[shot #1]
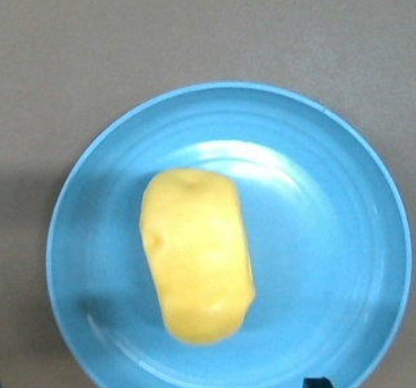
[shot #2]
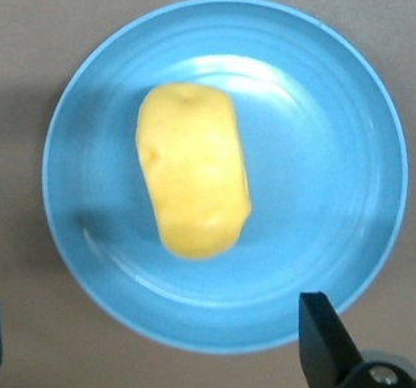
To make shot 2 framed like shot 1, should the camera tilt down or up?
up

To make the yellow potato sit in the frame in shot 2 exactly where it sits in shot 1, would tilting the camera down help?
no

